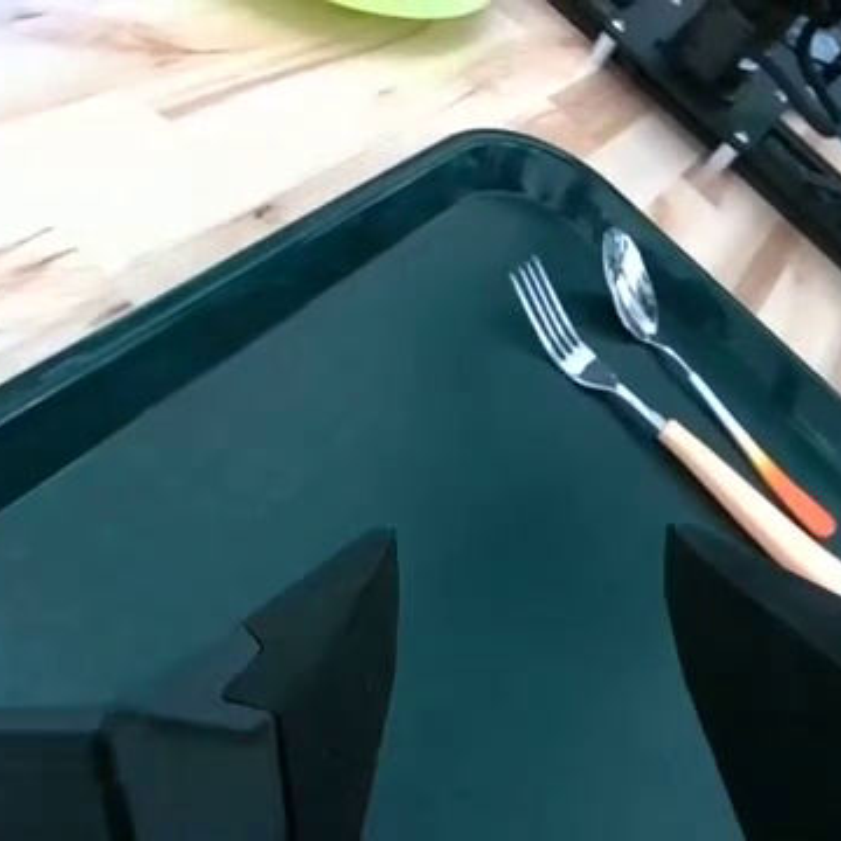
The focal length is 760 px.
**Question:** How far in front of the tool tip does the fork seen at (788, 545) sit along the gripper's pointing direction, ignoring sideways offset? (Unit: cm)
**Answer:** About 18.6 centimeters.

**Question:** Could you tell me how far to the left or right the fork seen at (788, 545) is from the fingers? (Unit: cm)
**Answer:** From here, 12.7 centimeters right.

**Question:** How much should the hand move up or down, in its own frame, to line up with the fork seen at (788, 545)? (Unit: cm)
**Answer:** The up/down move of the end effector in its own frame that lines it up with the fork seen at (788, 545) is 9.9 centimeters down.

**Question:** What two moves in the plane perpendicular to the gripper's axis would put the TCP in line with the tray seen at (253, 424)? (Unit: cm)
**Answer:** To center the tray seen at (253, 424) on the tool axis, the gripper moves 7.8 centimeters left and 2.7 centimeters down.

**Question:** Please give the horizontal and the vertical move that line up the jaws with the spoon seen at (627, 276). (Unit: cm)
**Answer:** The move is 6.8 centimeters right and 0.0 centimeters up.

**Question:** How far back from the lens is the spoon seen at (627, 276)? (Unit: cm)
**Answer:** It's roughly 36.0 centimeters from the lens.

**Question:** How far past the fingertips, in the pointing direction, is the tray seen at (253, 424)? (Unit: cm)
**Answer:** Around 13.5 centimeters forward.

